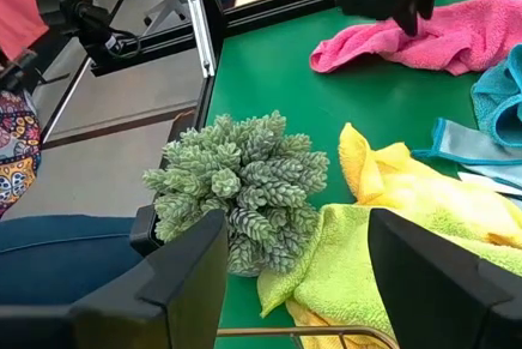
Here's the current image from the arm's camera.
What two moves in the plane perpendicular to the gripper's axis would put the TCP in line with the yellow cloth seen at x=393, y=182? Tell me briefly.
Move 10.8 centimetres right and 7.7 centimetres down.
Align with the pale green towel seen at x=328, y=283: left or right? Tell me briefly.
I'd say right.
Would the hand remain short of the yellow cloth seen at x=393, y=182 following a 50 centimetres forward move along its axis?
no
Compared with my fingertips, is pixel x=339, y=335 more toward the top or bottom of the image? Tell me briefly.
Pixel x=339, y=335 is closer to the bottom edge than the fingertips.
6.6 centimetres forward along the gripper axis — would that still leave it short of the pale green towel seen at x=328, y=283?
yes
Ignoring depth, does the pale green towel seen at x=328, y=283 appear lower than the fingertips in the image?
Yes.
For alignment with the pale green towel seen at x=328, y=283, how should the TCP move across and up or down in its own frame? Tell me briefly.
Move the gripper 4.3 centimetres right and 13.3 centimetres down.
